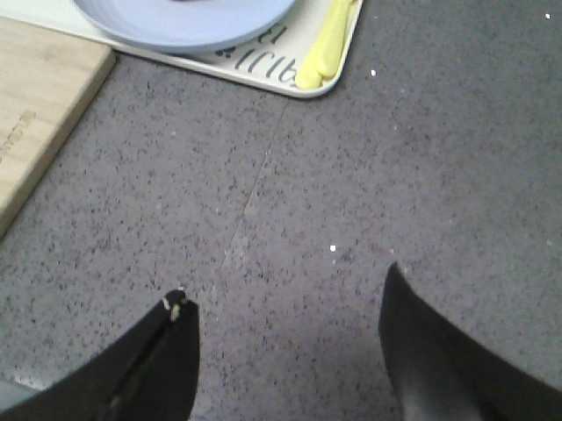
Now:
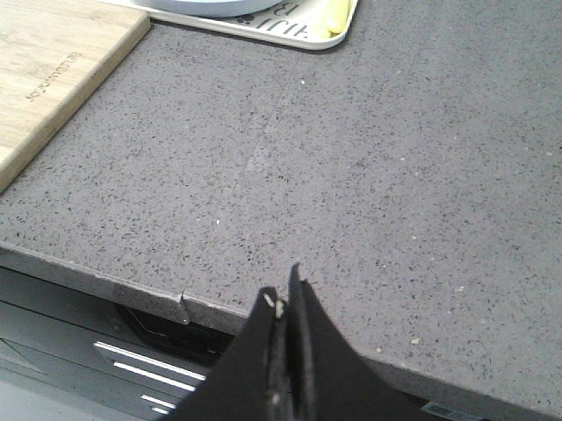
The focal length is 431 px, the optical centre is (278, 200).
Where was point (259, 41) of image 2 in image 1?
[240, 84]
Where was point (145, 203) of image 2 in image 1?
[114, 312]
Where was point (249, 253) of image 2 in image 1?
[225, 376]
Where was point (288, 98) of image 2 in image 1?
[271, 166]
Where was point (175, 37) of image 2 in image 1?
[144, 75]
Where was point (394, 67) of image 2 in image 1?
[390, 120]
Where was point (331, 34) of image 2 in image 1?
[322, 78]
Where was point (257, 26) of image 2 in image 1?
[238, 62]
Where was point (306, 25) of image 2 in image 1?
[294, 60]
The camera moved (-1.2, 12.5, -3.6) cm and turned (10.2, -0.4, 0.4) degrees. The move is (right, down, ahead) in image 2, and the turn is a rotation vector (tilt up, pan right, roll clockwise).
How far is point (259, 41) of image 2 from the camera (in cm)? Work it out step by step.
Match in image 1: (240, 84)
Lens distortion: small
Without the rotation = (240, 84) rotated by (-10.2, 0.4, -0.4) degrees = (244, 164)
Disparity in y = 164 - 41 = 123 px
Pixels from centre = 164 - 200 = -36 px
Depth = (focal length × move down - pixels from centre × move ahead) / disparity = (431 × 12.5 - (-36) × (-3.6)) / 123 = (5387.5 - 129.6) / 123 = 5257.9 / 123 = 42.7 cm
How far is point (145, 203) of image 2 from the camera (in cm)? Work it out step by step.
Match in image 1: (114, 312)
Lens distortion: small
Without the rotation = (114, 312) rotated by (-10.2, 0.4, -0.4) degrees = (108, 400)
Disparity in y = 400 - 203 = 197 px
Pixels from centre = 400 - 200 = 200 px
Depth = (focal length × move down - pixels from centre × move ahead) / disparity = (431 × 12.5 - 200 × (-3.6)) / 197 = (5387.5 - (-720)) / 197 = 6107.5 / 197 = 31.0 cm
